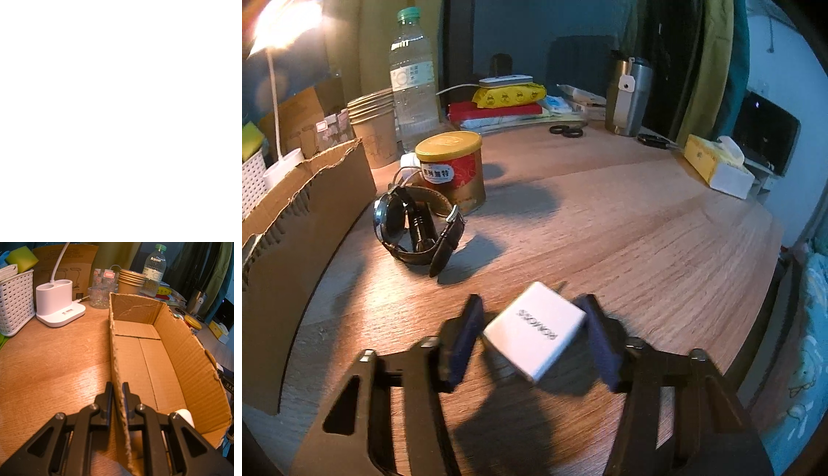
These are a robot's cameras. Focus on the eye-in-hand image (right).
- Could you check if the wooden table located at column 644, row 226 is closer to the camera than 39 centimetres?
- Yes
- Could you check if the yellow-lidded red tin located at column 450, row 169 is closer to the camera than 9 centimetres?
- No
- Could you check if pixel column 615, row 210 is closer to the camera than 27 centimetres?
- Yes
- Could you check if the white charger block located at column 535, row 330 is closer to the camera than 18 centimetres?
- Yes
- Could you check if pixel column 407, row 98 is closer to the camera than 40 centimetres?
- Yes
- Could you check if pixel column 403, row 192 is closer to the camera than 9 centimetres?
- No
